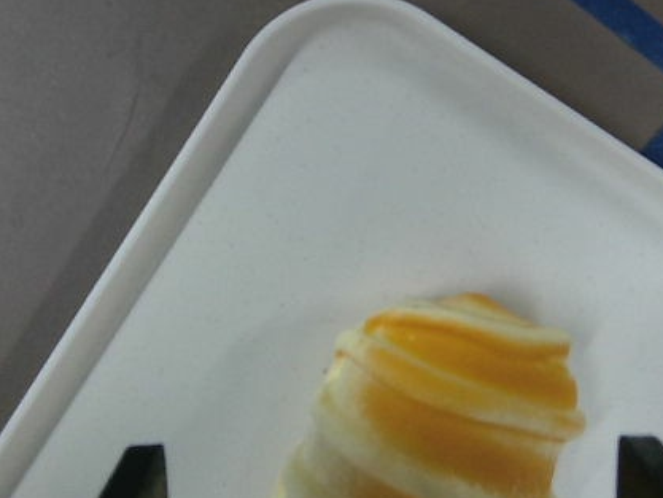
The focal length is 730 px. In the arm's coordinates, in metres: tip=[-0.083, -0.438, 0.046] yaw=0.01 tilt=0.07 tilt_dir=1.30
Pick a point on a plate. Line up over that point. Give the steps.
Plate: pixel (369, 164)
Going straight down, the gripper lands at: (384, 444)
Gap right in the image ≈ 0.000 m
Gap up in the image ≈ 0.065 m
Image right, in the arm's axes = (cos(yaw), sin(yaw)) = (cos(0.01), sin(0.01)) = (1.000, 0.010)
Image up, in the arm's axes = (-sin(yaw), cos(yaw)) = (-0.010, 1.000)
Move = gap right × image right + gap up × image up = 0.000 × (1.000, 0.010) + 0.065 × (-0.010, 1.000) = (-0.001, 0.065) m
Goal = tip + move = (-0.083, -0.438) + (-0.001, 0.065) = (-0.084, -0.373) m
Length of the move = √((-0.001)² + 0.065²) = 0.065 m
Lined up already (within 0.02 m)? 0.065 ≥ 0.02, so no
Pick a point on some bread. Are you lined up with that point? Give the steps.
Bread: pixel (422, 466)
Going straight down, the gripper lands at: (384, 444)
Gap right in the image ≈ 0.008 m
Gap up in the image ≈ -0.005 m
Image right, in the arm's axes = (cos(yaw), sin(yaw)) = (cos(0.01), sin(0.01)) = (1.000, 0.010)
Image up, in the arm's axes = (-sin(yaw), cos(yaw)) = (-0.010, 1.000)
Move = gap right × image right + gap up × image up = 0.008 × (1.000, 0.010) + (-0.005) × (-0.010, 1.000) = (0.008, -0.005) m
Goal = tip + move = (-0.083, -0.438) + (0.008, -0.005) = (-0.075, -0.443) m
Length of the move = √(0.008² + (-0.005)²) = 0.009 m
Lined up (within 0.02 m)? 0.009 < 0.02, so yes
